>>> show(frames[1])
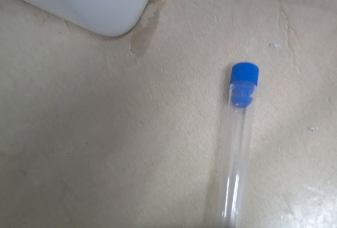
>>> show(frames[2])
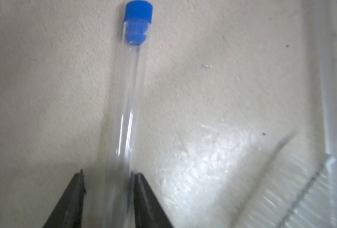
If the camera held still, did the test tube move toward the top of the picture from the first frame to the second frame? yes
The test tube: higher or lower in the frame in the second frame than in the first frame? higher
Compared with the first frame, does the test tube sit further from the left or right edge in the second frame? right
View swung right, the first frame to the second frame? yes
